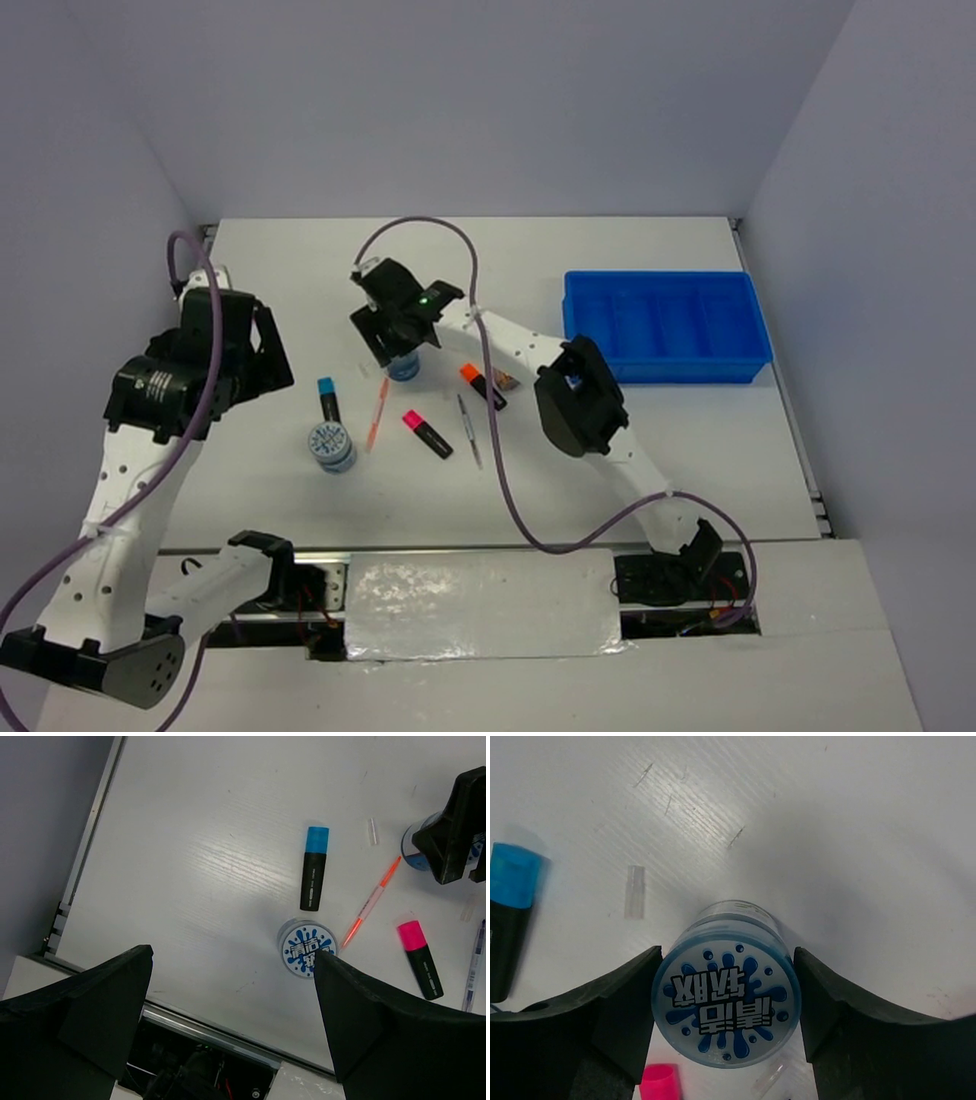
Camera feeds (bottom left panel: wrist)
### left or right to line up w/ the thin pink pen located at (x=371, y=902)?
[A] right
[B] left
[A]

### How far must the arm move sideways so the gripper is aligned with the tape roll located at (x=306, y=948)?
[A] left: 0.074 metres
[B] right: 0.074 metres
[B]

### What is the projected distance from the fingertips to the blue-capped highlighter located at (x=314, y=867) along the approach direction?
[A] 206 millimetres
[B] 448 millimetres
[A]

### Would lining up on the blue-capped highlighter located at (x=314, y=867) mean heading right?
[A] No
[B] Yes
[B]

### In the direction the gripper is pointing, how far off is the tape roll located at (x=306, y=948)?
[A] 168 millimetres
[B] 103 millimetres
[B]

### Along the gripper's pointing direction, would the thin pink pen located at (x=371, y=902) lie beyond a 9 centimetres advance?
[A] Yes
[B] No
[A]

